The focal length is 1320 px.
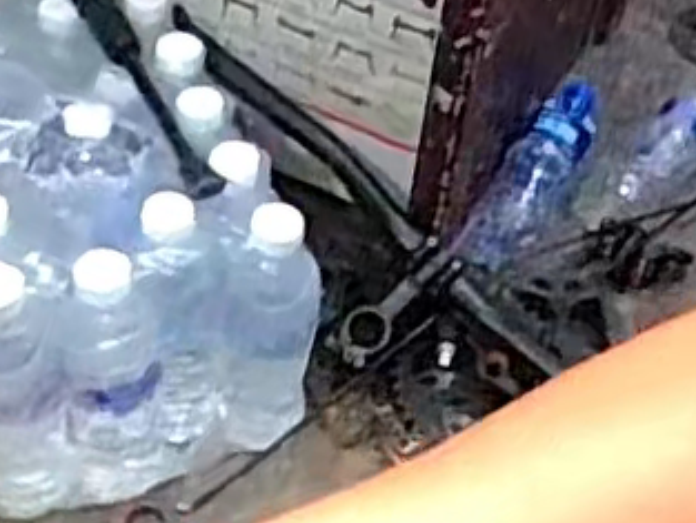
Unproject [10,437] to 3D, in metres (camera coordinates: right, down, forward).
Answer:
(-0.218, 0.113, 0.861)

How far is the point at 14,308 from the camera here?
792mm

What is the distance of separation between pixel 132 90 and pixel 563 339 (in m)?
0.372

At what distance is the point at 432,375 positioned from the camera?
3.248 feet

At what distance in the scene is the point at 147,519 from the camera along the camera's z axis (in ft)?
3.001

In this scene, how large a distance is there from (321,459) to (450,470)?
25.89 inches

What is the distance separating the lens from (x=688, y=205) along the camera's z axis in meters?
1.149

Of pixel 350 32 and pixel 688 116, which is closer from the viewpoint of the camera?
pixel 350 32

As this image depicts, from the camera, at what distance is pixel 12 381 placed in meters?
0.823

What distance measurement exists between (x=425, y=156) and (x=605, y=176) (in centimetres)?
26.7

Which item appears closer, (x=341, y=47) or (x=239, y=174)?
(x=239, y=174)

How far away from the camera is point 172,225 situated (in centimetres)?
83.5

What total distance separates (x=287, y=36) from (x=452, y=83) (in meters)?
0.176

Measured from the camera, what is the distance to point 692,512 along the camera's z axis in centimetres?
31.0

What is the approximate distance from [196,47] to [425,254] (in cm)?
22.4

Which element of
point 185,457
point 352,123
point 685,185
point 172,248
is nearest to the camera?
point 172,248

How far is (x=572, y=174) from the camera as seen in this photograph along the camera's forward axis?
1151 millimetres

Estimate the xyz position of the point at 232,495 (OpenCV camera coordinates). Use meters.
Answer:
(-0.082, 0.165, 0.943)

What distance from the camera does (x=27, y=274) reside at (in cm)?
78.8

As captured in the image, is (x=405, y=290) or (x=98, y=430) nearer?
(x=98, y=430)

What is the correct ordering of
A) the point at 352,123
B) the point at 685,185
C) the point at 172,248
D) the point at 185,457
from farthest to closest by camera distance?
the point at 685,185
the point at 352,123
the point at 185,457
the point at 172,248

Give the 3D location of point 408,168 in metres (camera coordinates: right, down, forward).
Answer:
(0.049, -0.076, 1.078)

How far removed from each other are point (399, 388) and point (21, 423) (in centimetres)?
28.5
